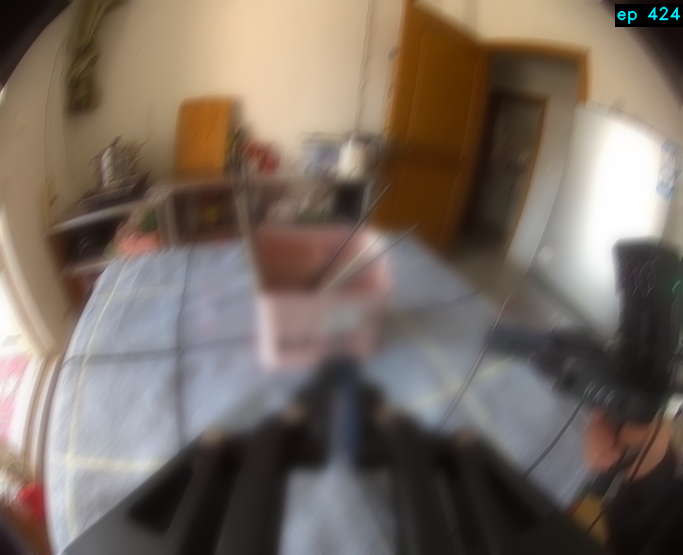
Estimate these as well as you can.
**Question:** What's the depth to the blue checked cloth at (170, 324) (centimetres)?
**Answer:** 32.3 cm

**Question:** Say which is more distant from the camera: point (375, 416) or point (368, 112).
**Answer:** Point (368, 112)

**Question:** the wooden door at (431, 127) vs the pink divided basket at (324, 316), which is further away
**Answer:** The wooden door

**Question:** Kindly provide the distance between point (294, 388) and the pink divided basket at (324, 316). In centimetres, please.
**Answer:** 8.9 cm

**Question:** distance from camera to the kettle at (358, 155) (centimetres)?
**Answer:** 114.9 cm

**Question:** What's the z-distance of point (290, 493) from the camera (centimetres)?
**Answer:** 18.0 cm

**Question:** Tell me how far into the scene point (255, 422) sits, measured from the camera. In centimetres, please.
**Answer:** 23.8 cm

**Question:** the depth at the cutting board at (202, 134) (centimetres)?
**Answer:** 109.6 cm

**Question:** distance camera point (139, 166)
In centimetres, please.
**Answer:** 105.3 cm

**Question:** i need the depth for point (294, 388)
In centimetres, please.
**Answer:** 27.8 cm

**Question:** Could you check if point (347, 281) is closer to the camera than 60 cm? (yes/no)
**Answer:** Yes

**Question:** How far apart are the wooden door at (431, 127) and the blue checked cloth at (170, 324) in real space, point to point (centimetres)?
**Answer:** 162.9 cm

